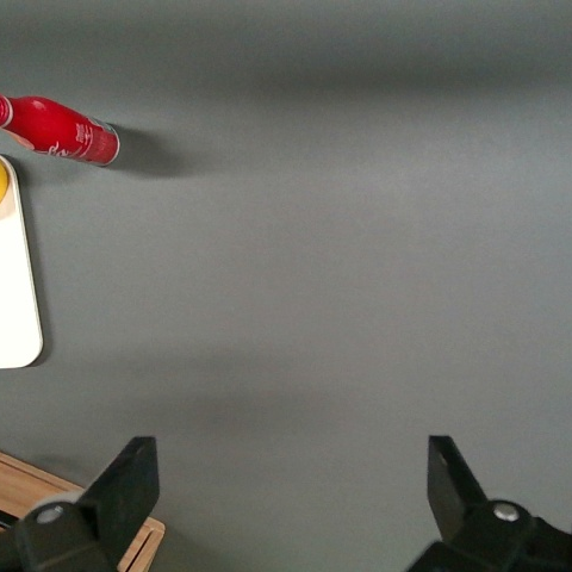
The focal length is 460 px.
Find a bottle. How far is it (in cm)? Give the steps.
Location: (44, 125)
Endpoints: (30, 148), (50, 100)
Apparent span = √((50 − 30)² + (148 − 100)²) = 52 px
Physical span ≈ 4.9 cm
Depth = focal length × physical span / apparent span = 460 × 4.9 / 52 = 43.3 cm
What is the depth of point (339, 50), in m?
0.522
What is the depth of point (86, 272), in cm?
56.3
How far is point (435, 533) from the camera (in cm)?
59.5
